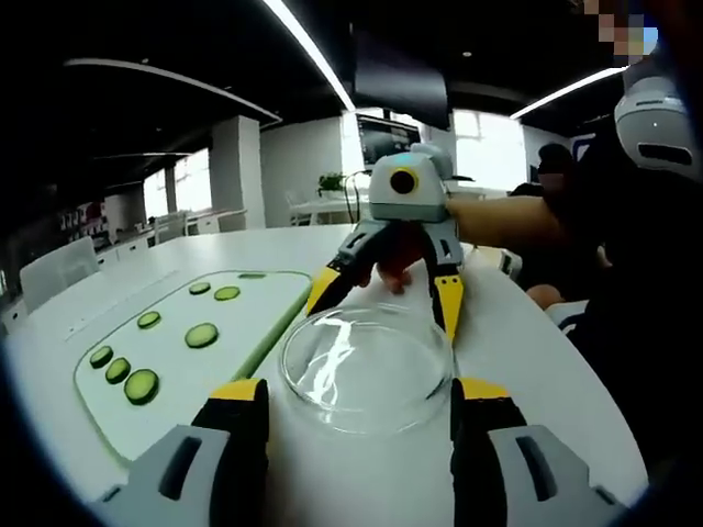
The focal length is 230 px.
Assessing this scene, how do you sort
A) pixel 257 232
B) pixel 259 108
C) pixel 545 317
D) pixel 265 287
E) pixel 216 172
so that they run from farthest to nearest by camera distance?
1. pixel 216 172
2. pixel 259 108
3. pixel 257 232
4. pixel 265 287
5. pixel 545 317

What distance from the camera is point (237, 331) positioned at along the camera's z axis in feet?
0.562

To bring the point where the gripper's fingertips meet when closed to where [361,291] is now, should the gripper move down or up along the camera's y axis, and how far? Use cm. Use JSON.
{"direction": "up", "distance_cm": 2.5}

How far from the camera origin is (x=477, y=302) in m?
0.212

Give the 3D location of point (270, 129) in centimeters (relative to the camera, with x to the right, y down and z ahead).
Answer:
(-199.0, -312.7, 426.7)

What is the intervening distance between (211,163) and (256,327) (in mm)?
4838

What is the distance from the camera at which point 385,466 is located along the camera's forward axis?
0.075 metres

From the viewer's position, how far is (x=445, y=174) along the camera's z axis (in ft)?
0.699

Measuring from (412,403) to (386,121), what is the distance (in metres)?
1.005

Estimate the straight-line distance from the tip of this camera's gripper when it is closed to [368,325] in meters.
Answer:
0.042

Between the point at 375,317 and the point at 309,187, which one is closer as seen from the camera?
the point at 375,317

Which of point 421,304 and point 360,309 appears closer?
point 360,309

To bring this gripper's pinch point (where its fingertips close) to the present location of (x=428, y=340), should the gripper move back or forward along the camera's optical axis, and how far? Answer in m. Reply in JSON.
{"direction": "forward", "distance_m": 0.022}

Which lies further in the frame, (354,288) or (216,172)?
(216,172)

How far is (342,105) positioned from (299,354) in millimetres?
5116

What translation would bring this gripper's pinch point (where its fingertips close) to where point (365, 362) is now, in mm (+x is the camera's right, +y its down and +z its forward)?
(6, 8, 10)

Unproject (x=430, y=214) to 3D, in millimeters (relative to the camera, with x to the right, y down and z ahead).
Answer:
(69, -53, 217)

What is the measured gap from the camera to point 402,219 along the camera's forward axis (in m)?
0.232

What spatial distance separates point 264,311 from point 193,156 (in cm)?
610.9

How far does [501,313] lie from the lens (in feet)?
0.613

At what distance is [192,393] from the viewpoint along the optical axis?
0.328 ft

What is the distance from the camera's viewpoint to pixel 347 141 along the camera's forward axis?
419.0 centimetres

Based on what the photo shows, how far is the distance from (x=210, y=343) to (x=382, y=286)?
191mm

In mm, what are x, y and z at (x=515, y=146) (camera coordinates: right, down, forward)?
(3370, -2627, 3662)

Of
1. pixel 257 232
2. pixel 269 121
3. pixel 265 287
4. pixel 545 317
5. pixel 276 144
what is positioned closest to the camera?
pixel 545 317

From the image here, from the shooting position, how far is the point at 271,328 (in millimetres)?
178

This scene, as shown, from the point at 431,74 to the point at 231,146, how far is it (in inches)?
155.81
